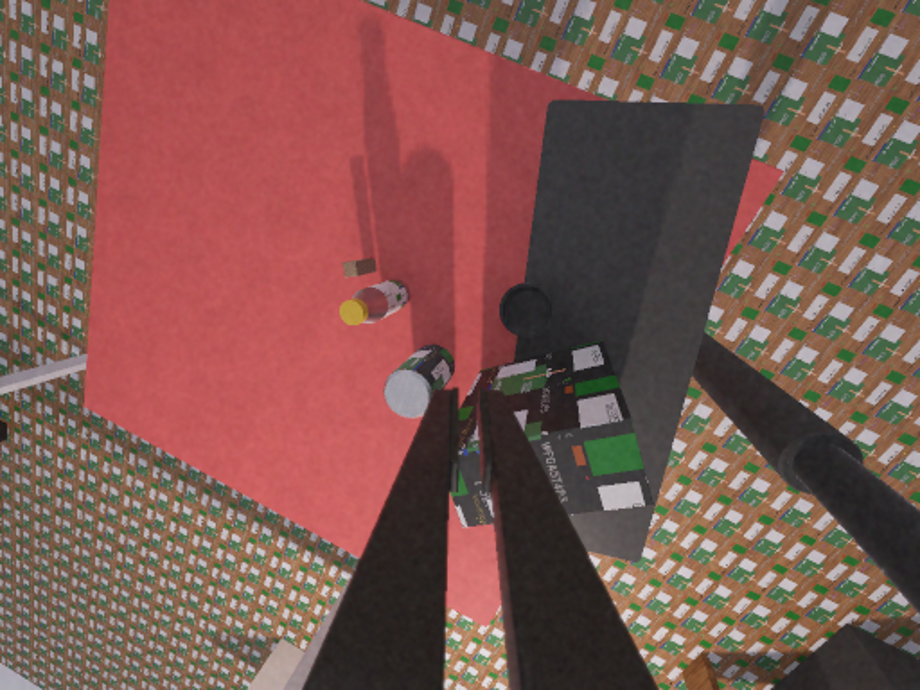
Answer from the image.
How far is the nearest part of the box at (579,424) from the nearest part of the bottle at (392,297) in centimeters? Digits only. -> 14.6
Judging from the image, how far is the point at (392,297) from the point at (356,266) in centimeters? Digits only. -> 6.4
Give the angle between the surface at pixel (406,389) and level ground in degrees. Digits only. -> 0
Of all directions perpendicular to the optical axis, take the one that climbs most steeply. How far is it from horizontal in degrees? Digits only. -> 21
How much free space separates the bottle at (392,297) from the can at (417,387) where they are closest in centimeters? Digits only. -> 6.5
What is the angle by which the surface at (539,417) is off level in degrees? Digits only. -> 90
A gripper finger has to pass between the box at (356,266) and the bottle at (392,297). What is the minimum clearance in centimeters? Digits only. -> 2.1
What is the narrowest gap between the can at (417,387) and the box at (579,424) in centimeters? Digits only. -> 3.8
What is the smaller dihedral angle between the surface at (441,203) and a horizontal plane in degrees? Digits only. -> 0
